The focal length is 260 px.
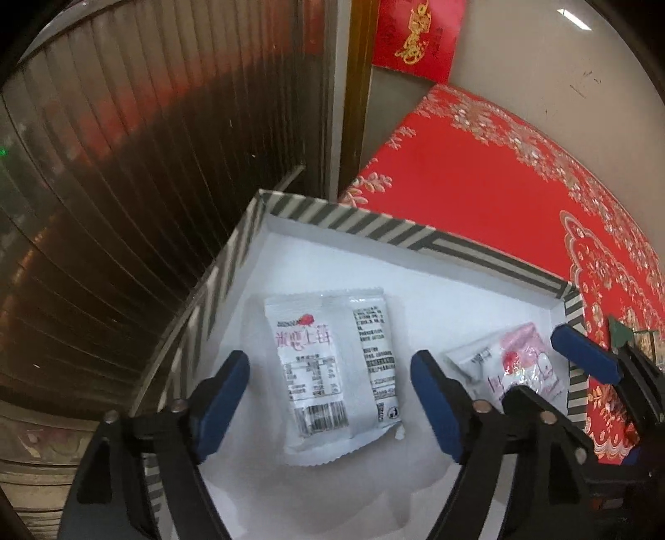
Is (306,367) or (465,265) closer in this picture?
(306,367)

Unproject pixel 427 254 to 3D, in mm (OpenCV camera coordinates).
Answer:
(57, -18, 138)

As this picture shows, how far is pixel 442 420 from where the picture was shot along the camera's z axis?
0.248ft

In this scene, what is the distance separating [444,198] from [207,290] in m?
0.19

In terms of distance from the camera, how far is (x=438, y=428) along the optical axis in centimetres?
7.7

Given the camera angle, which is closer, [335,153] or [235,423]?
[235,423]

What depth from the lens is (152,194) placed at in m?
0.22

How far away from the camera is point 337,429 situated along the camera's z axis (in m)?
0.10

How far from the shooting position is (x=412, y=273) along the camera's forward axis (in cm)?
14.9

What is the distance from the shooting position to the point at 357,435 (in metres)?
0.10

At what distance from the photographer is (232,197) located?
0.36m

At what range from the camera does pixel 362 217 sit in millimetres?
130

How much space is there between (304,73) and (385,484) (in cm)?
54.6

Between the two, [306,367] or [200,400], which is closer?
[200,400]

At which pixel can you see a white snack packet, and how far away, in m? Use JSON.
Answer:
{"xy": [332, 374], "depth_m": 0.106}

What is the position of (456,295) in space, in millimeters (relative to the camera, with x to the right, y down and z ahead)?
(80, 6, 145)

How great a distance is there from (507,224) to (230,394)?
0.24 m

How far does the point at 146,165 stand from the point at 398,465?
32.1 centimetres

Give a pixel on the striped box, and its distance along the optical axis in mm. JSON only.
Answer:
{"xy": [490, 259], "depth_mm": 125}
